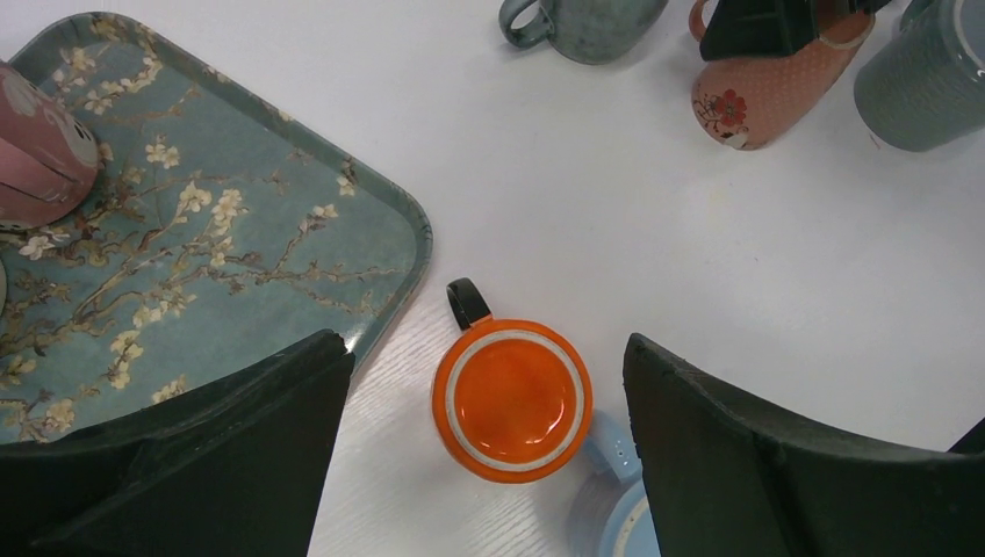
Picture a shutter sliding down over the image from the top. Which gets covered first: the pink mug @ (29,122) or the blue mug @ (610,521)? the pink mug
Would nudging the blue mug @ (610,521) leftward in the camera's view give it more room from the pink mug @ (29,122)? no
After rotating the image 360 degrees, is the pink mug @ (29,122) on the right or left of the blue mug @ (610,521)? left
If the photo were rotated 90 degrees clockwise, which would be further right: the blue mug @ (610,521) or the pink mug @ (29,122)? the pink mug
